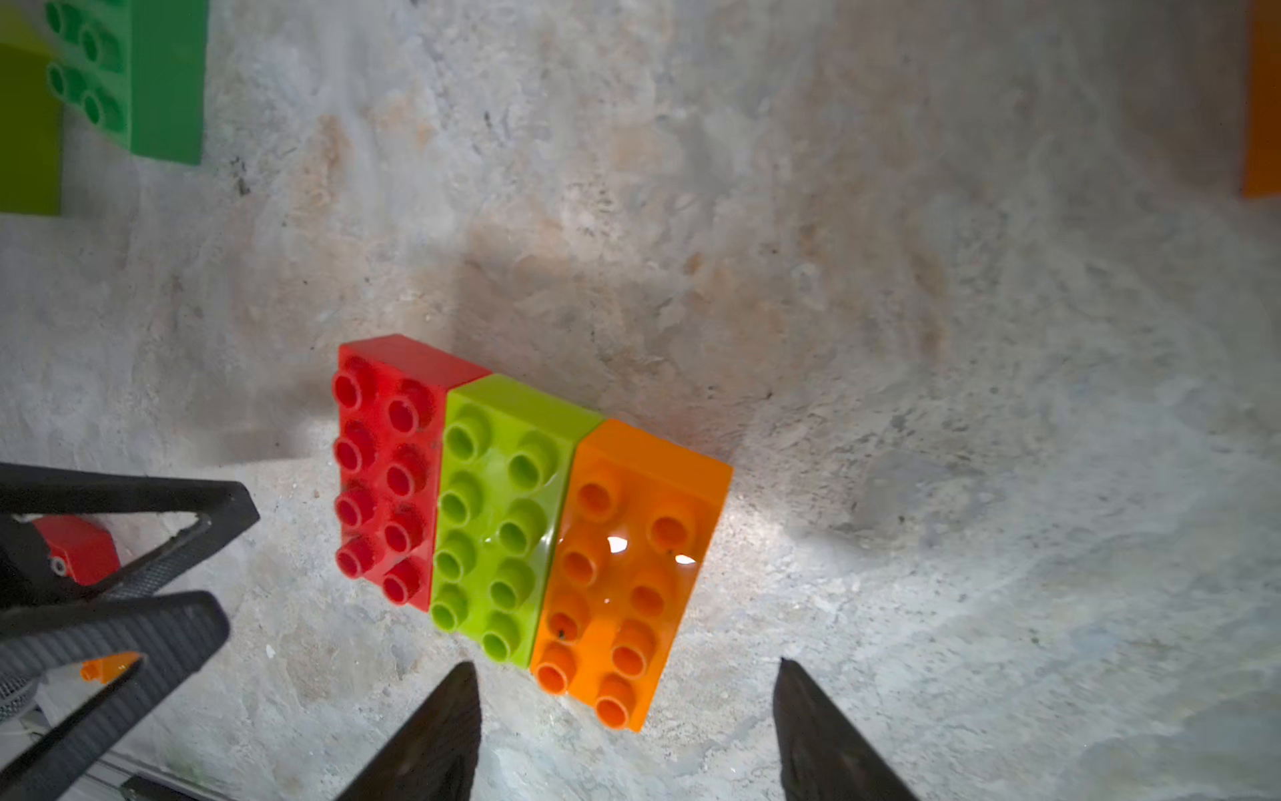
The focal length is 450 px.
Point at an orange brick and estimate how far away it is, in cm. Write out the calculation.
Pixel: (647, 490)
Opposite edges: (555, 552), (687, 601)
Apparent span = sqrt((687 - 555)^2 + (601 - 552)^2) = 141 px
Actual span: about 2.9 cm
Distance from the camera = focal length * actual span / apparent span = 450 * 2.9 / 141 = 9.3 cm
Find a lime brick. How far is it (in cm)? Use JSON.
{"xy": [514, 432], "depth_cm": 9.6}
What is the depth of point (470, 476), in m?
0.104
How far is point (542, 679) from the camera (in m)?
0.110
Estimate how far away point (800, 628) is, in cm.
13.0
